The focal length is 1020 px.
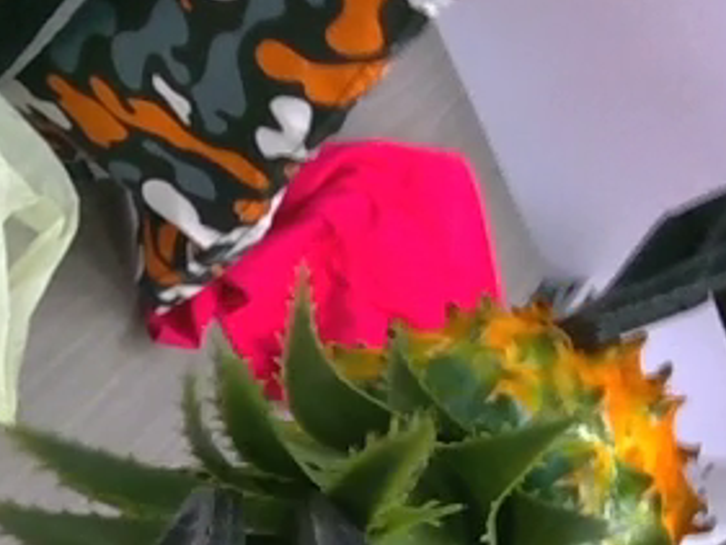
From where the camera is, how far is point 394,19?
1.103 ft

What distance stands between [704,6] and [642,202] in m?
0.183

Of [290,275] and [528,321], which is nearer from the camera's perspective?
[528,321]

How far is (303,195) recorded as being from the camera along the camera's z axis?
673mm

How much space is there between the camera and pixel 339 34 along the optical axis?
1.135 ft

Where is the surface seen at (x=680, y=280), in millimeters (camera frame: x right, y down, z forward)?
(71, 2, 234)

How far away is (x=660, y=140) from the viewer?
910 millimetres

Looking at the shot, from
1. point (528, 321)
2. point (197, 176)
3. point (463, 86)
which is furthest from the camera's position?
point (463, 86)

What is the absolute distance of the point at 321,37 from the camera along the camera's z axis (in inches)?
13.74

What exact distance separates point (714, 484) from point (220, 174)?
41.3cm

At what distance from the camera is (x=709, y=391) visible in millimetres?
1008

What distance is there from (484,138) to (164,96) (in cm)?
55.5

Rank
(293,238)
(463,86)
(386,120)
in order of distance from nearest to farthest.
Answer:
(293,238), (386,120), (463,86)

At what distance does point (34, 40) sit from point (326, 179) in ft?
1.046

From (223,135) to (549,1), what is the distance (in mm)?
551

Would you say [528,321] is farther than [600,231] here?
No

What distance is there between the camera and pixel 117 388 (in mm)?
548

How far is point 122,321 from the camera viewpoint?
22.09 inches

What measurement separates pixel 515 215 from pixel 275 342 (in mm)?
369

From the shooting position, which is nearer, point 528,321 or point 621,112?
point 528,321

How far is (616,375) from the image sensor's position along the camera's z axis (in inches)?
8.90

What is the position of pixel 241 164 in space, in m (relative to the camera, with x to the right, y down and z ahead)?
(-0.049, -0.043, 0.412)

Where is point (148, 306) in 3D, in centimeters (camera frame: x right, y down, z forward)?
(-11.9, 1.9, 55.8)
